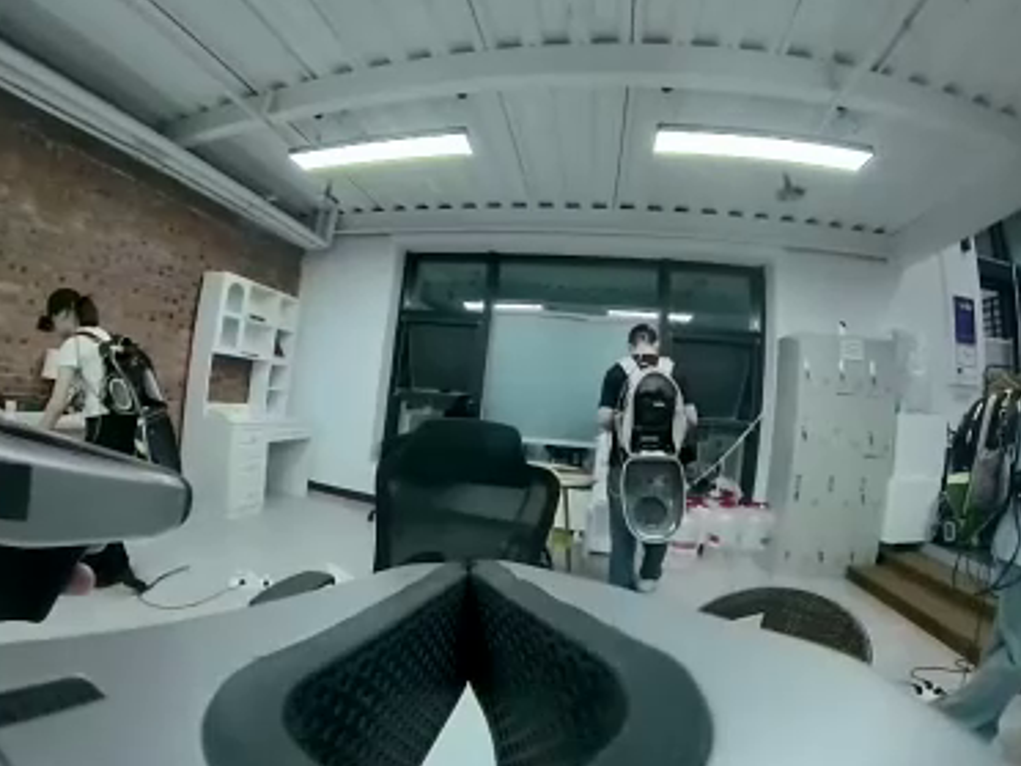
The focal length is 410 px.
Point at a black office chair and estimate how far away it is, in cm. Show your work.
Pixel: (467, 495)
Opposite edges: (377, 492), (558, 492)
Apparent span = 558 - 377 = 181 px
Real span ~ 49.8 cm
Depth = focal length * real span / apparent span = 410 * 49.8 / 181 = 112.8 cm
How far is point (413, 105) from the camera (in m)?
2.38
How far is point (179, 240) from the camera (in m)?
2.83
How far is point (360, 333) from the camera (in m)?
3.98
